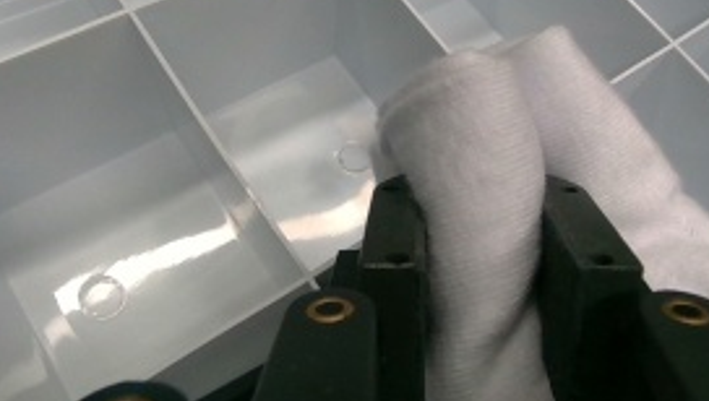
Relative to the camera, the spot at <363, 71> sits at a depth of 26 cm.
The range from the camera to the box at <129, 48> is 20 cm.
From the lens, the spot at <483, 290> is about 10 cm away.
The depth at the spot at <402, 45> is 22 cm.
The cloth at <480, 152> and the box at <129, 48> sit about 14 cm from each other.
